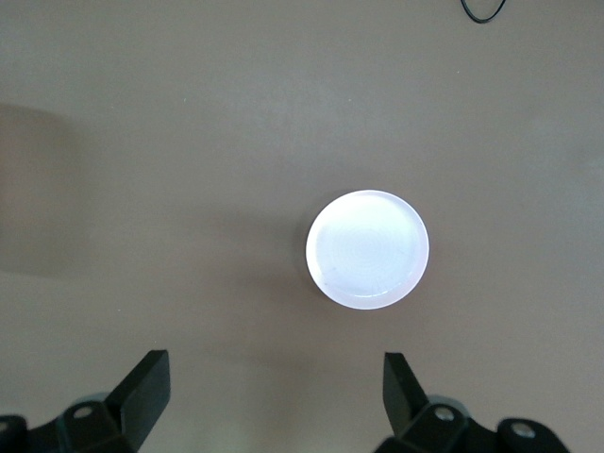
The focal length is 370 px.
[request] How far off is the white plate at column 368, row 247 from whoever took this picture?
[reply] Roughly 0.564m
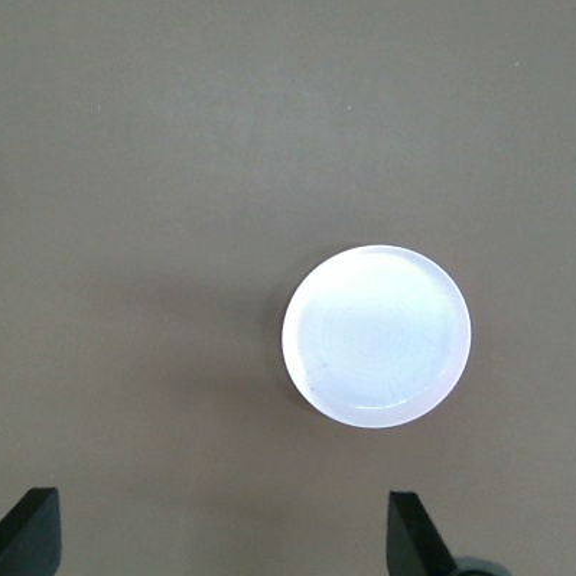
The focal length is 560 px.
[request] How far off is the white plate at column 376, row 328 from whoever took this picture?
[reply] Roughly 0.563m
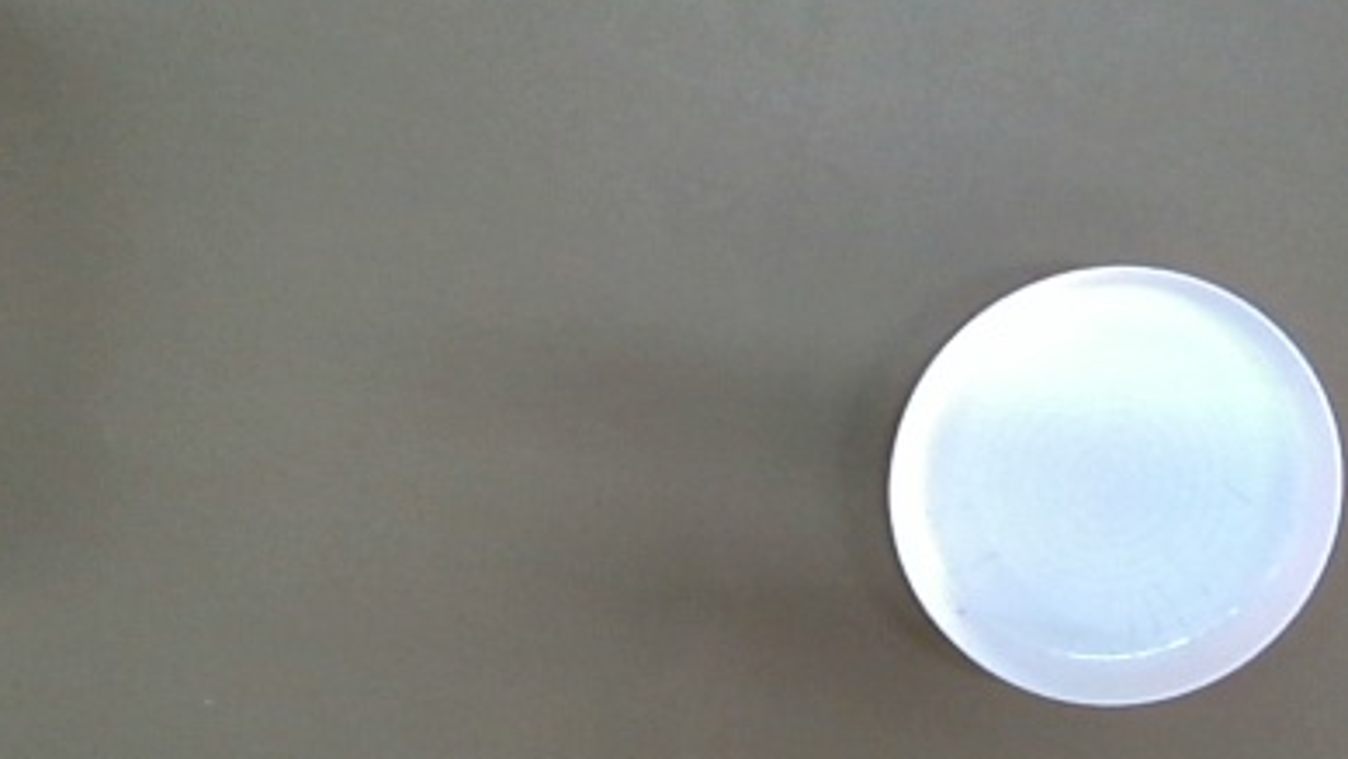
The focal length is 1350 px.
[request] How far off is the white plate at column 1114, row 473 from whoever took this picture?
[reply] Roughly 0.563m
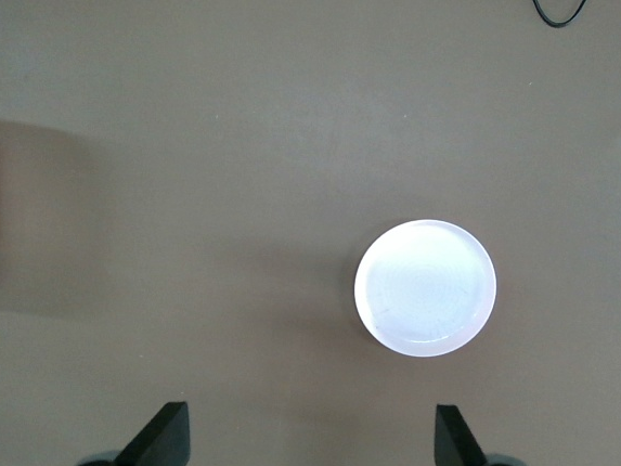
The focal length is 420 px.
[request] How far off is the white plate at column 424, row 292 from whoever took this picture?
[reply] Roughly 0.565m
